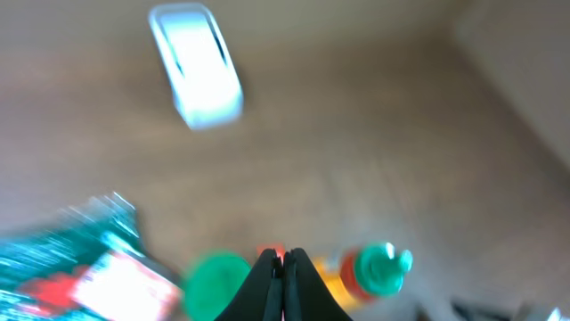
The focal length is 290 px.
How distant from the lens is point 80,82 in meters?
0.376

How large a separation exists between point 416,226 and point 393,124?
0.590 ft

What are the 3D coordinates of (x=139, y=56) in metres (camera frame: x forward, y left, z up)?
(0.419, 0.214, 0.152)

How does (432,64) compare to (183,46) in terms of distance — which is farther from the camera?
(432,64)

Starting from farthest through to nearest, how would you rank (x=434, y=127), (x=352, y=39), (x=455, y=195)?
1. (x=352, y=39)
2. (x=434, y=127)
3. (x=455, y=195)

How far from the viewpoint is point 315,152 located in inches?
17.09

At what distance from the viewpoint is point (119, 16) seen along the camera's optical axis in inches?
16.11

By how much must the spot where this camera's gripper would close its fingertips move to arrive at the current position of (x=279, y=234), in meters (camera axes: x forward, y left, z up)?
(0.268, 0.007, -0.058)

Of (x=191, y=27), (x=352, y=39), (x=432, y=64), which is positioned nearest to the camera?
(x=191, y=27)

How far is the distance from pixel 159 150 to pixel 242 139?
0.357 ft

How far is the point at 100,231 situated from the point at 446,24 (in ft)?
2.671

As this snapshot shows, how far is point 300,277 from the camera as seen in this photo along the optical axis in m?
0.071

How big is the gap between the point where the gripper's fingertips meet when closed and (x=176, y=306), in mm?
255

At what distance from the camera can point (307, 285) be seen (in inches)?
2.64

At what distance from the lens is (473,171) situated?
0.514 metres

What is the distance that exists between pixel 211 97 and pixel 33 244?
9.85 inches

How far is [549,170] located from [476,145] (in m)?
0.179

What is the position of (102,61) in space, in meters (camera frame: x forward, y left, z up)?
(0.399, 0.255, 0.139)

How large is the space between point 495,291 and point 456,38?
0.582 meters

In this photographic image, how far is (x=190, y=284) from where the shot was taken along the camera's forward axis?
0.776ft

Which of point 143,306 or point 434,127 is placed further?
point 434,127

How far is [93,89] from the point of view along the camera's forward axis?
14.83 inches

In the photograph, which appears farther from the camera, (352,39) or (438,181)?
(352,39)

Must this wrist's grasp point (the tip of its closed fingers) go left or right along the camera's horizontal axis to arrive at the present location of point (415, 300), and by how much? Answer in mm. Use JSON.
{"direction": "right", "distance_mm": 171}

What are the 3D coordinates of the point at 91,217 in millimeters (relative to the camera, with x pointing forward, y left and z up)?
(310, 211, -61)

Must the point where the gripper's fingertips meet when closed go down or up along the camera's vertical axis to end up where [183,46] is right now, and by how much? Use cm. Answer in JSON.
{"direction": "up", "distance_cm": 17.6}

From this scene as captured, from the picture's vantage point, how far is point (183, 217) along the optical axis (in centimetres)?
33.9
